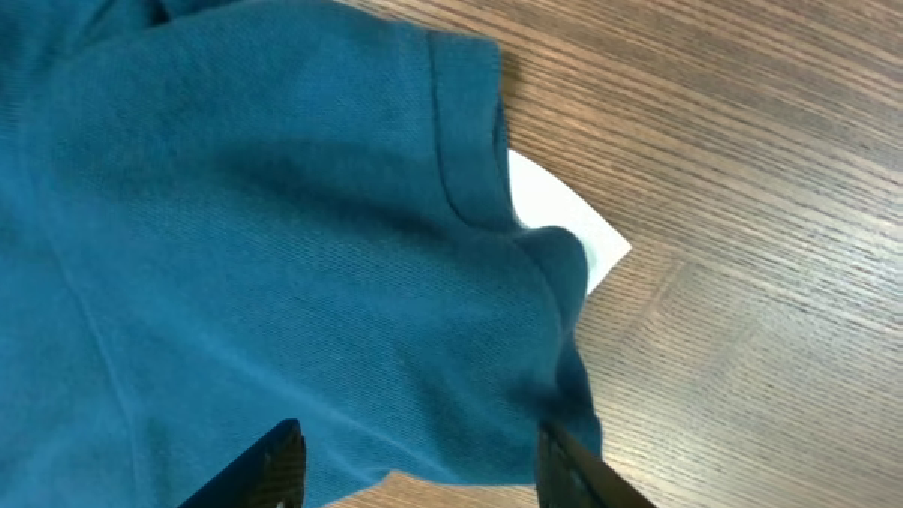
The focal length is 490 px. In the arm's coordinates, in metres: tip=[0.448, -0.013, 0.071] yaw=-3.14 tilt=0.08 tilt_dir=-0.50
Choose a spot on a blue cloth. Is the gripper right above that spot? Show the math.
Blue cloth: pixel (240, 256)
Going straight down, the gripper lands at: (435, 305)
Gap right in the picture ≈ -0.062 m
Gap up in the picture ≈ 0.011 m
Picture right, in the arm's axes = (cos(yaw), sin(yaw)) = (cos(-3.14), sin(-3.14)) = (-1.000, -0.002)
Picture up, in the arm's axes = (-sin(yaw), cos(yaw)) = (0.002, -1.000)
Move = gap right · picture right + gap up · picture up = -0.062 · (-1.000, -0.002) + 0.011 · (0.002, -1.000) = (0.062, -0.011) m
Goal = tip + move = (0.448, -0.013) + (0.062, -0.011) = (0.510, -0.024) m
Distance to move = √(0.062² + (-0.011)²) = 0.063 m
Lined up (within 0.02 m)? 0.063 ≥ 0.02, so no
